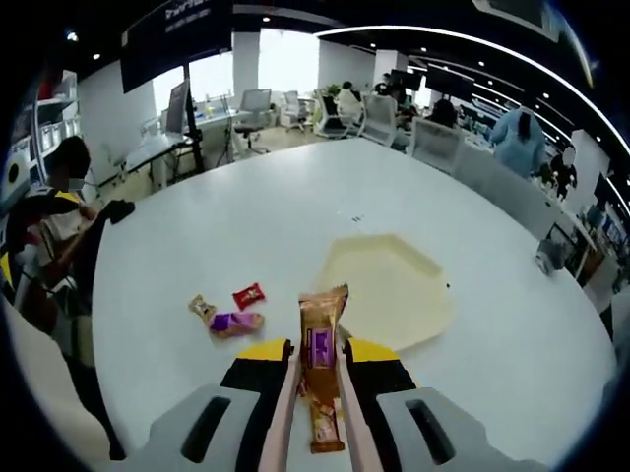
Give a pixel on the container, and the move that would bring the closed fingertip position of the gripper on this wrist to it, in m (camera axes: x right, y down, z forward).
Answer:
[386,290], offset (0.091, 0.017, 0.173)

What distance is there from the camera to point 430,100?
418.2 centimetres

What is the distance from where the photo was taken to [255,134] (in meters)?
3.677

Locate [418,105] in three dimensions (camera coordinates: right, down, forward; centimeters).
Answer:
(274.2, -379.0, 432.0)

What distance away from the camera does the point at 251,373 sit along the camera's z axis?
68mm

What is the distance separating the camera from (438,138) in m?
1.298

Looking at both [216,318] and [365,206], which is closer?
[216,318]

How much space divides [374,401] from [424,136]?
1830 mm

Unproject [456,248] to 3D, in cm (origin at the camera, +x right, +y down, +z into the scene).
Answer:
(30.5, 1.1, 39.2)

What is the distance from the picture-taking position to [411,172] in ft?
2.231

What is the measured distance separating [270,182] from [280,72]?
16.557 feet

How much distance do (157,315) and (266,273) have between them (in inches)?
7.79

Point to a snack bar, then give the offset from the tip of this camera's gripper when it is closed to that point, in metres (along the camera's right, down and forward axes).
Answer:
(319,344), offset (-0.011, 0.007, -0.011)

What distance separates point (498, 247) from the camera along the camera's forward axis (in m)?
0.407

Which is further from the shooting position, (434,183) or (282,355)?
(434,183)

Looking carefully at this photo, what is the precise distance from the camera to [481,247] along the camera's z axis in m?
0.402

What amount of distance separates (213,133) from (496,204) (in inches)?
105.81

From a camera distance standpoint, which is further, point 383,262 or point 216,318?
point 383,262

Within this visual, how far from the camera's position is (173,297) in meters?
0.265
